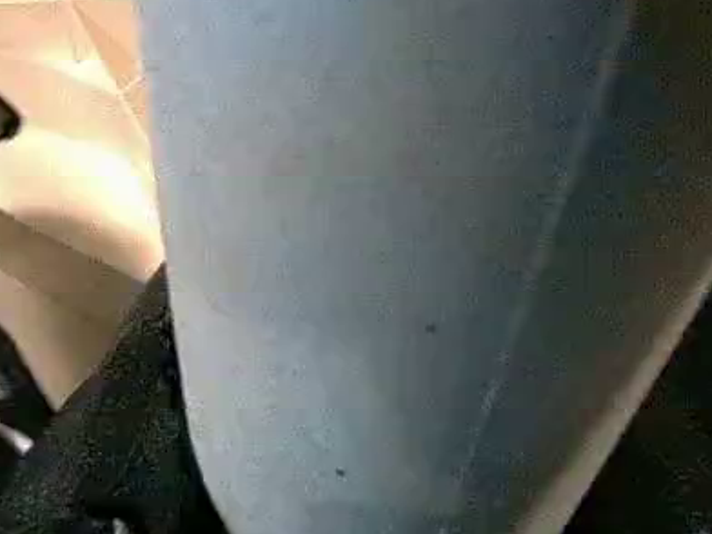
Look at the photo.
Input: Which one's nearer, the surface at column 153, row 460 or the surface at column 189, row 37?
Output: The surface at column 189, row 37.
Input: The leg seen at column 451, row 160 and the surface at column 153, row 460: distance? A rough figure will do.
Output: 44 millimetres.
Input: what's the real distance the surface at column 98, row 456 to the surface at column 189, row 37
A rough figure will do.
Output: 41 millimetres.
Input: Distance from the surface at column 313, row 135 to the surface at column 77, row 431? A rough figure will do.
Output: 43 millimetres.
Input: please estimate depth for the leg seen at column 451, row 160
A rough figure will do.
Output: 44 millimetres.
Input: Give the depth of the surface at column 313, row 135 relative to the camera. A rough figure will do.
Output: 45 millimetres.
Input: Does the surface at column 465, row 502 fall at a range of less than 40 millimetres from the camera?
Output: No.
Input: What's the range from the camera to the surface at column 77, row 431? A rough figure will do.
Output: 69 millimetres.
